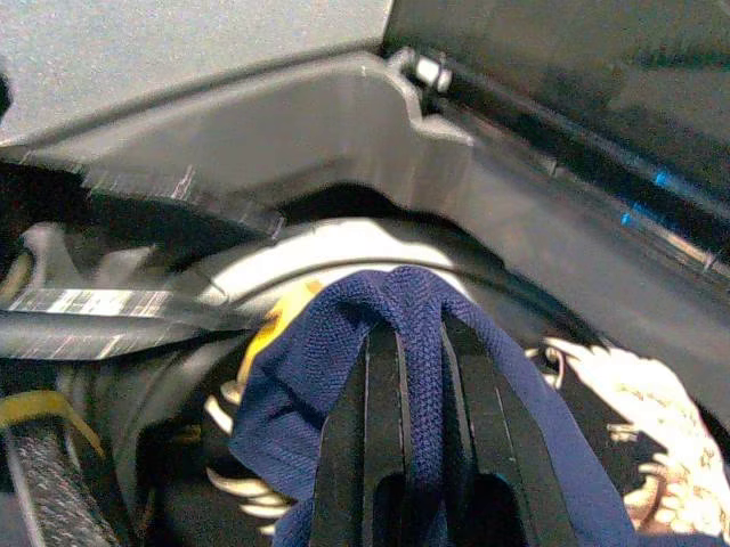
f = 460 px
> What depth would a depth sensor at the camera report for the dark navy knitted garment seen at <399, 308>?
95 mm.
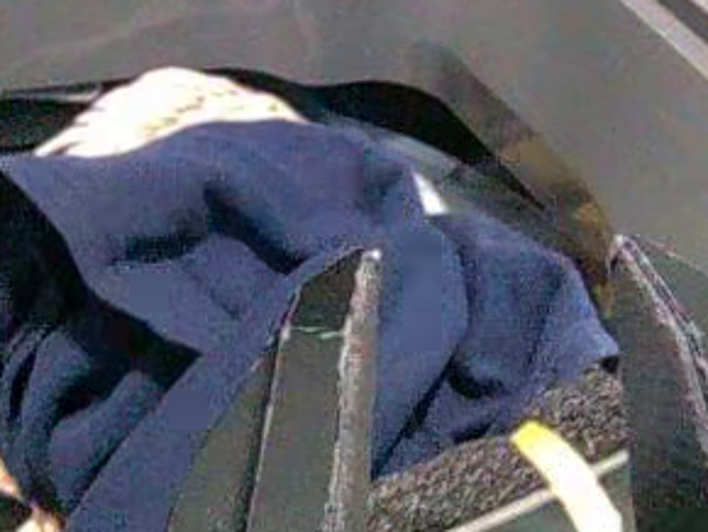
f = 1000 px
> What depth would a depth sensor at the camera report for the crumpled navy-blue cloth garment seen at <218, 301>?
258 mm.
